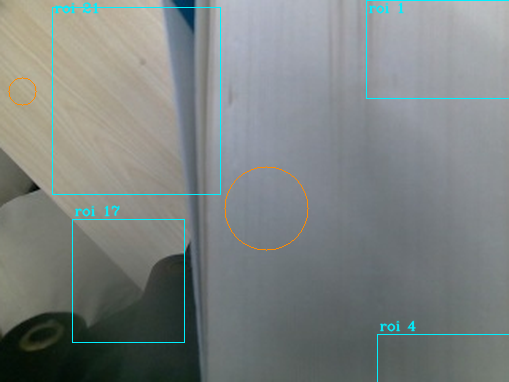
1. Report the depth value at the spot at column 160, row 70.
Approximately 12.6 inches.
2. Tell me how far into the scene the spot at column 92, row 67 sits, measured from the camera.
Roughly 12.9 inches.
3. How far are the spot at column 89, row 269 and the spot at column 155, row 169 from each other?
Approximately 6.5 inches.
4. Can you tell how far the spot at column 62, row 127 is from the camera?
The camera is 12.9 inches from the spot at column 62, row 127.
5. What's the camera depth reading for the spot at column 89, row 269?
The camera is 15.7 inches from the spot at column 89, row 269.
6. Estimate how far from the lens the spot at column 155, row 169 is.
Estimated at 12.6 inches.
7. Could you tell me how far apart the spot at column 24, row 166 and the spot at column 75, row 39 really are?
I get 5.1 inches.
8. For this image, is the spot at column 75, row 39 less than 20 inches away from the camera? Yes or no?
Yes.
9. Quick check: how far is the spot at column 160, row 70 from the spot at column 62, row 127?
Estimated: 4.2 inches.
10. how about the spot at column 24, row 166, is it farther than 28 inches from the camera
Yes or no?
No.
